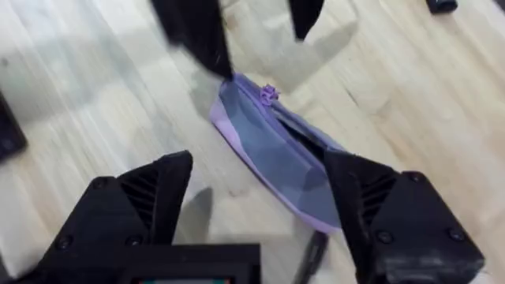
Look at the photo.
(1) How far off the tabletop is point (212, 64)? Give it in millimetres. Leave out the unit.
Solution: 137
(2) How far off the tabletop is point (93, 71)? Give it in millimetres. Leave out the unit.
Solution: 0
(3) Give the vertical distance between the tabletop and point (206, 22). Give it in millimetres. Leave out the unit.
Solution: 164
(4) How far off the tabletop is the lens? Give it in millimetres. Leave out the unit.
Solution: 359
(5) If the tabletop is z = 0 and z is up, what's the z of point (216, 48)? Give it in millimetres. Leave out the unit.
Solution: 146
